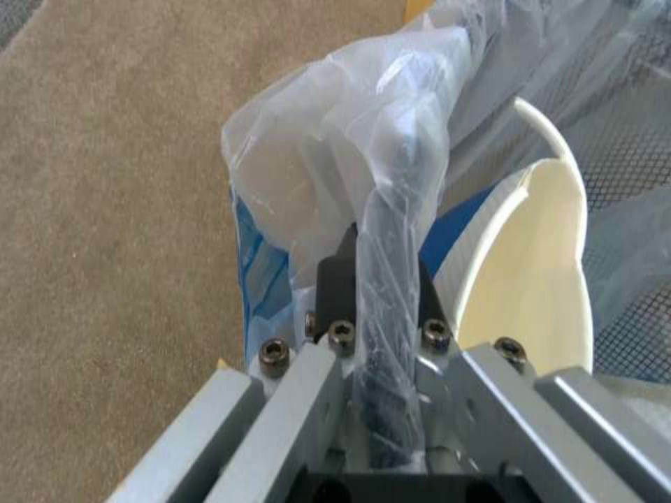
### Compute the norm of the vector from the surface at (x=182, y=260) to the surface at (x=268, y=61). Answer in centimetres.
roughly 29.6 cm

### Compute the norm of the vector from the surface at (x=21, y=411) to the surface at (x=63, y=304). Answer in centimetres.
roughly 8.4 cm

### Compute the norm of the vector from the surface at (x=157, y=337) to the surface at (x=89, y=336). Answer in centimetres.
roughly 6.7 cm

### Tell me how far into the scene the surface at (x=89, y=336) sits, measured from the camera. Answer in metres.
roughly 0.363 m

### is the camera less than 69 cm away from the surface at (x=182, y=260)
yes

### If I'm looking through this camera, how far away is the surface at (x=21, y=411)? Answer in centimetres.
roughly 32.1 cm

